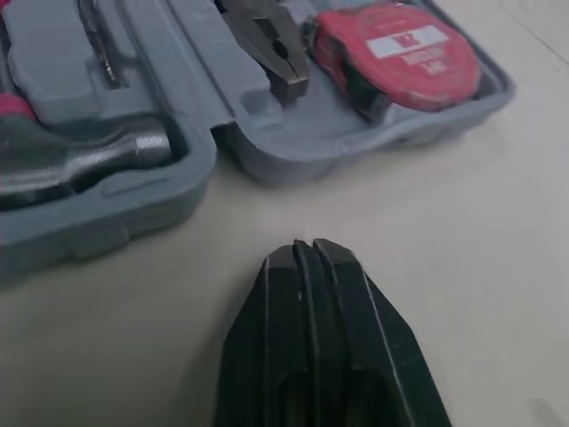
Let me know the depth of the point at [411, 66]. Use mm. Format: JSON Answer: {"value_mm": 136}
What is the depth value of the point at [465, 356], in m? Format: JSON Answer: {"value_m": 0.112}
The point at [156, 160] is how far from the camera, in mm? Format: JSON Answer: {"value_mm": 97}
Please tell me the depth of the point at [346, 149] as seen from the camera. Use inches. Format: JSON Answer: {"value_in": 4.3}
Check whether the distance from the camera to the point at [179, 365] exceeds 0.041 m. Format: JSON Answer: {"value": true}
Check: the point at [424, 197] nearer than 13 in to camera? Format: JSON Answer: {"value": true}
